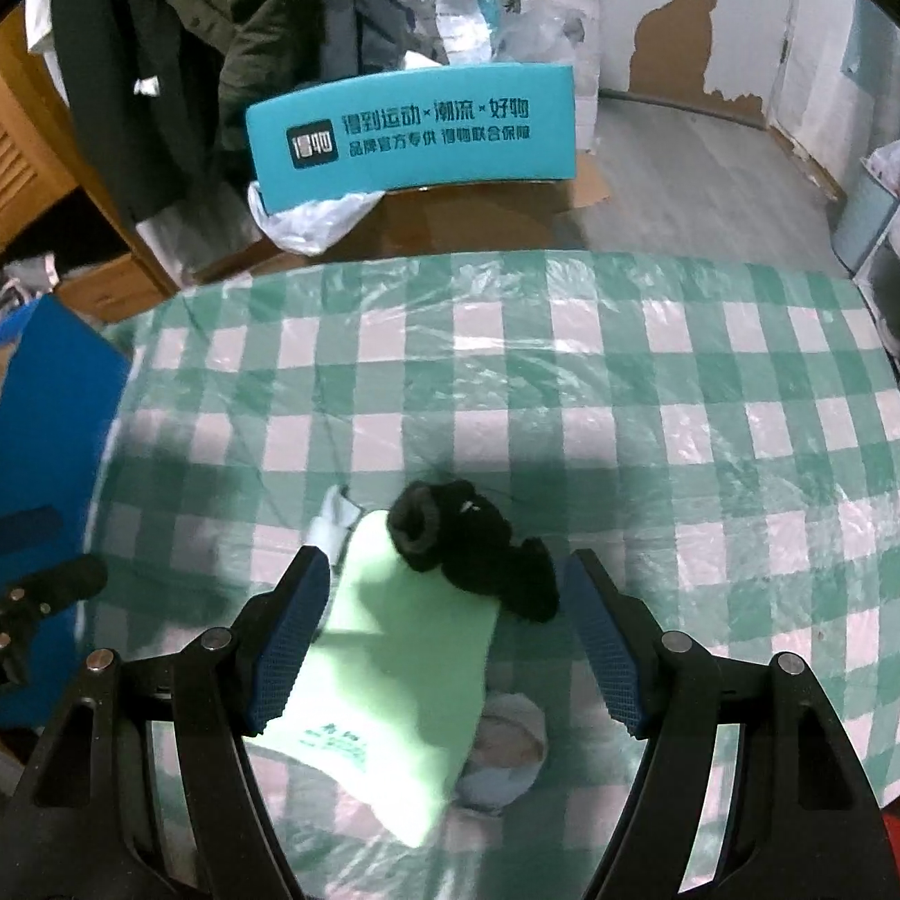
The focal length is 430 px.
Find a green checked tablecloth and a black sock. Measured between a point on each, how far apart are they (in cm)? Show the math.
Green checked tablecloth: pixel (671, 416), depth ≈ 22.1 cm
Black sock: pixel (470, 546), depth ≈ 18.2 cm
Offset across the image ≈ 13.3 cm
Depth offset = 22.1 - 18.2 = 3.9 cm
Distance = sqrt(offset across the image^2 + depth offset^2) = sqrt(13.3^2 + 3.9^2) = 13.9 cm
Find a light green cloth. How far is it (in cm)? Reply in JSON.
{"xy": [407, 651], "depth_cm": 17.8}
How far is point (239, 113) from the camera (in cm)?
30.9
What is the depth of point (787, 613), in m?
0.168
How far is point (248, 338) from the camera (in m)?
0.269
